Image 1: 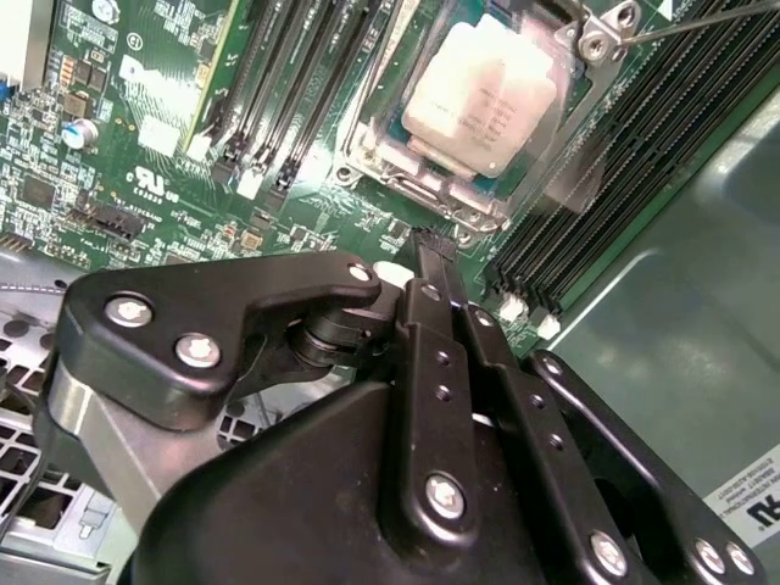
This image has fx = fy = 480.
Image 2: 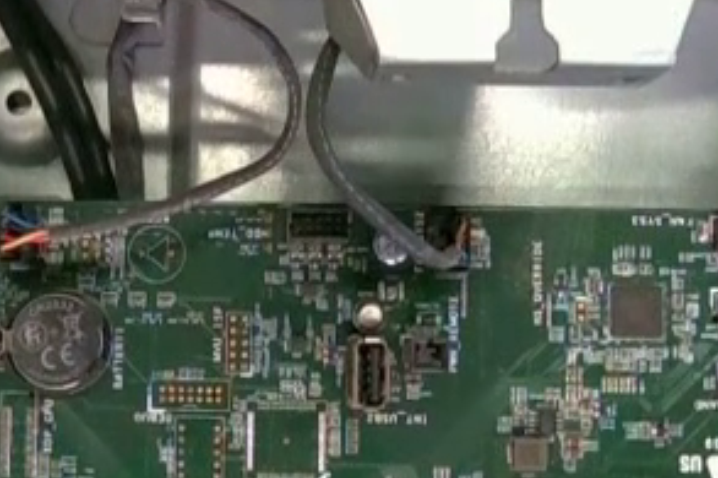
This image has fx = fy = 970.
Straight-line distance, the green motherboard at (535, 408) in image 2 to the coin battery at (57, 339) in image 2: 10.1 centimeters.
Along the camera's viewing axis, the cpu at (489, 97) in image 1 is 16.3 centimeters out.
